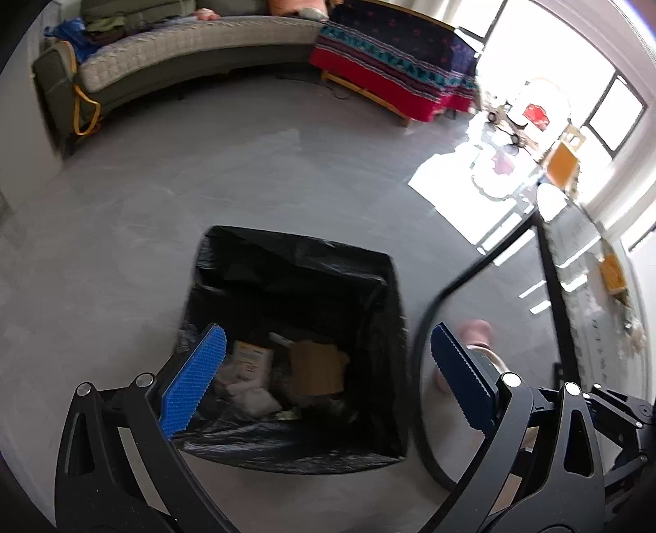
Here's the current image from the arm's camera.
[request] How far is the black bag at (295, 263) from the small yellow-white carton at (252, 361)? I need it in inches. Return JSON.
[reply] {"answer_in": 7.6}
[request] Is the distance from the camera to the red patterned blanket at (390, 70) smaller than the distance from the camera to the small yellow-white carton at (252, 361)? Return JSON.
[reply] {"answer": false}
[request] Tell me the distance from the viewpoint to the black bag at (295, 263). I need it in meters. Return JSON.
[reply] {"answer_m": 0.390}
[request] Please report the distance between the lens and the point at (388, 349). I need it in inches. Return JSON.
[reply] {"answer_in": 13.8}
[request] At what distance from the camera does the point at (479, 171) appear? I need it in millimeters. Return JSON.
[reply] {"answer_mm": 1260}
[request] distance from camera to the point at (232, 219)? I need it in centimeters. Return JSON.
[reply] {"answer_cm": 64.8}
